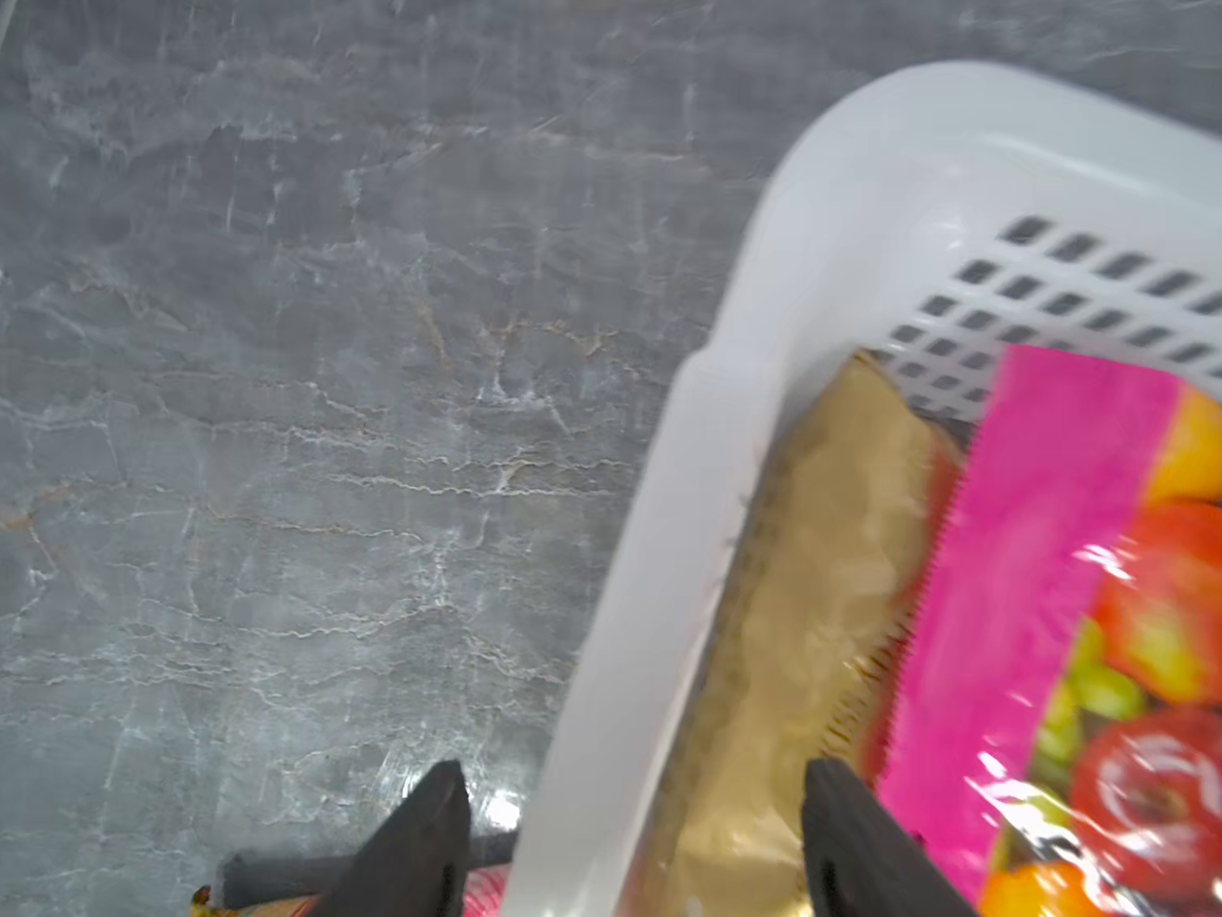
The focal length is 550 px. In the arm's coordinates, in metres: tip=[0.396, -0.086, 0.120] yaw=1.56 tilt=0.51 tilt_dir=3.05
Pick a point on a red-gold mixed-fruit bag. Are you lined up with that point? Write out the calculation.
Red-gold mixed-fruit bag: at (1137, 778)
Spot straight below the gripper: (628, 786)
Error right in the image ≈ 0.108 m
Error up in the image ≈ -0.009 m
Image right, in the arm's axes = (cos(yaw), sin(yaw)) = (cos(1.56), sin(1.56)) = (0.011, 1.000)
Image up, in the arm's axes = (-sin(yaw), cos(yaw)) = (-1.000, 0.011)
Move = error right × image right + error up × image up = 0.108 × (0.011, 1.000) + (-0.009) × (-1.000, 0.011) = (0.010, 0.108) m
New position = tip + move = (0.396, -0.086) + (0.010, 0.108) = (0.406, 0.022) m
Length of the move = √(0.010² + 0.108²) = 0.108 m
Lined up (within 0.02 m)? 0.108 ≥ 0.02, so no
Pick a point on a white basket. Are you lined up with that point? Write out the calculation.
White basket: at (981, 211)
Spot straight below the gripper: (628, 786)
Error right in the image ≈ 0.071 m
Error up in the image ≈ 0.100 m
Image right, in the arm's axes = (cos(yaw), sin(yaw)) = (cos(1.56), sin(1.56)) = (0.011, 1.000)
Image up, in the arm's axes = (-sin(yaw), cos(yaw)) = (-1.000, 0.011)
Move = error right × image right + error up × image up = 0.071 × (0.011, 1.000) + 0.100 × (-1.000, 0.011) = (-0.099, 0.072) m
New position = tip + move = (0.396, -0.086) + (-0.099, 0.072) = (0.297, -0.014) m
Length of the move = √((-0.099)² + 0.072²) = 0.122 m
Lined up (within 0.02 m)? 0.122 ≥ 0.02, so no
